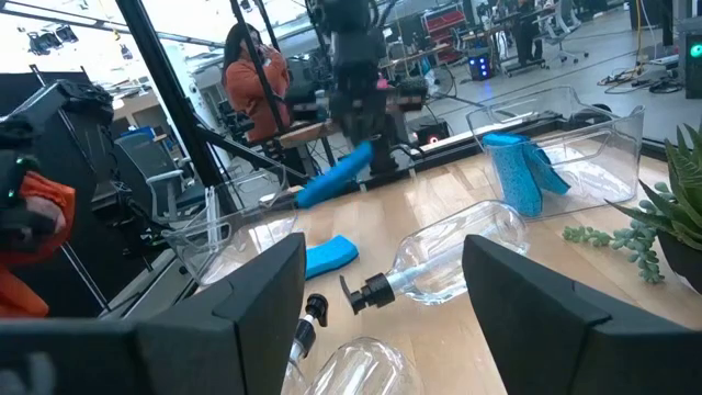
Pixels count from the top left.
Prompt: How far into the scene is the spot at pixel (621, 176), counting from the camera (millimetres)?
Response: approx. 424 millimetres

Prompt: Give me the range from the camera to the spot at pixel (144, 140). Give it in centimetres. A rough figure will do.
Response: approx. 338 centimetres

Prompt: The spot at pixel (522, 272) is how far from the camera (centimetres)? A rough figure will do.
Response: approx. 8 centimetres

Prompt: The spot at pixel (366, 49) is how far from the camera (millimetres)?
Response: approx. 424 millimetres

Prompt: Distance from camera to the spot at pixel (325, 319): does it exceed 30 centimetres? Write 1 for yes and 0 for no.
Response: 1

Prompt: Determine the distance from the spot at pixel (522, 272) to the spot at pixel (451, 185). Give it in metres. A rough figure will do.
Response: approx. 0.60 metres

